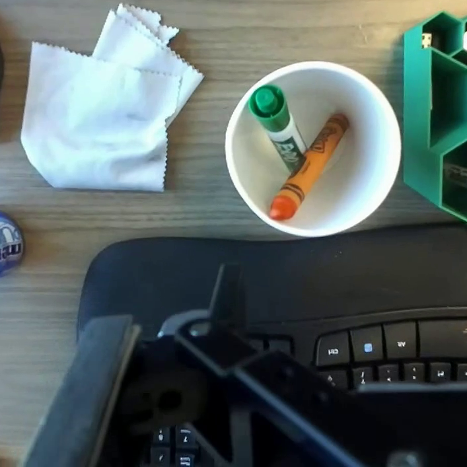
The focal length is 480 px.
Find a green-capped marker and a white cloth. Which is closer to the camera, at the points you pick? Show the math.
Green-capped marker: pixel (277, 121), depth ≈ 24.0 cm
White cloth: pixel (100, 117), depth ≈ 34.3 cm
Comparison: 24.0 < 34.3
Closer: green-capped marker
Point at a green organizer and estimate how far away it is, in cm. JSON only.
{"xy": [420, 110], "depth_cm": 30.4}
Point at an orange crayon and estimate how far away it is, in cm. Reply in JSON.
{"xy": [314, 164], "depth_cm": 28.2}
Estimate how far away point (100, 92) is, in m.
0.339
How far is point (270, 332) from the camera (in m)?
0.355
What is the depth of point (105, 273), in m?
0.363
